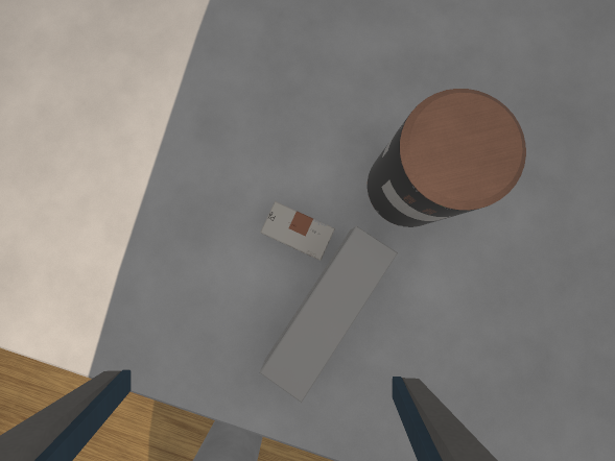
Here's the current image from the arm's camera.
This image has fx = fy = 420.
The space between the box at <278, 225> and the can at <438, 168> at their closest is 0.035 m.
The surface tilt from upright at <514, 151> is 90°.
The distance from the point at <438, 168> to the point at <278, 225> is 0.145 m.
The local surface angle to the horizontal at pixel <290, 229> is 0°.
